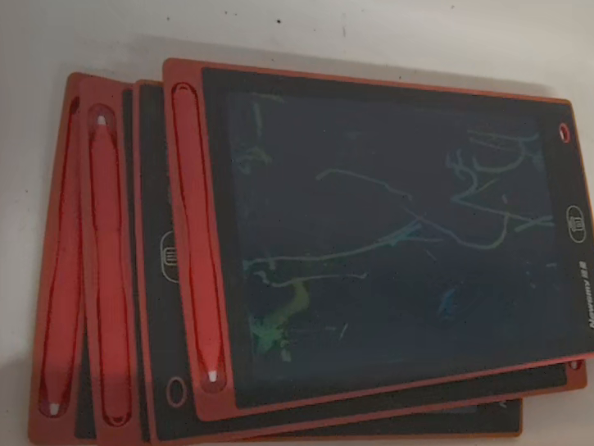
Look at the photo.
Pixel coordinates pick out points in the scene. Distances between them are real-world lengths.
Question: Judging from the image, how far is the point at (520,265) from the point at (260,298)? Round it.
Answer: The Euclidean distance from the point at (520,265) to the point at (260,298) measures 0.14m.

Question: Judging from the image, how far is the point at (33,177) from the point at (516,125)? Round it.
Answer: The Euclidean distance from the point at (33,177) to the point at (516,125) measures 0.24m.

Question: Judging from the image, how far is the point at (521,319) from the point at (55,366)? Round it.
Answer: The Euclidean distance from the point at (521,319) to the point at (55,366) measures 0.21m.

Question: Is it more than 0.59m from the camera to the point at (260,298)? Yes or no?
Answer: No.

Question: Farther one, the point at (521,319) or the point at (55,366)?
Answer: Of the two, the point at (521,319) and the point at (55,366), the farther is the point at (521,319).

